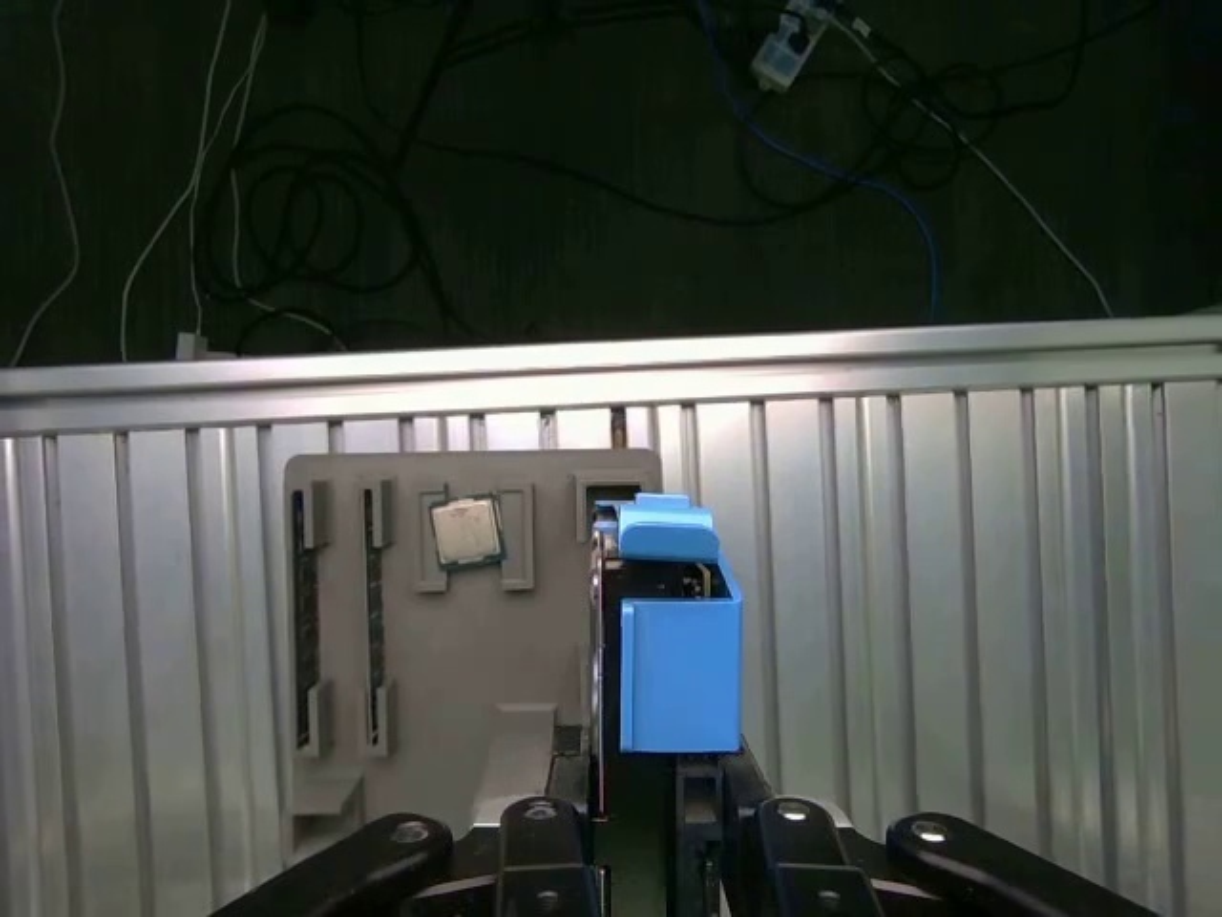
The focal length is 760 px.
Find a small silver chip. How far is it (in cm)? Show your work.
Location: (464, 524)
Edges: (463, 500), (472, 564)
Span in the image = √((472 − 463)² + (564 − 500)²) = 65 px
Physical span ≈ 3.5 cm
Distance from the camera = focal length × physical span ÷ span in the image = 760 × 3.5 ÷ 65 = 40.9 cm
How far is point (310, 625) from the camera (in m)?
0.404
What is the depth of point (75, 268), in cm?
124.9
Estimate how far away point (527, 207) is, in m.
1.265
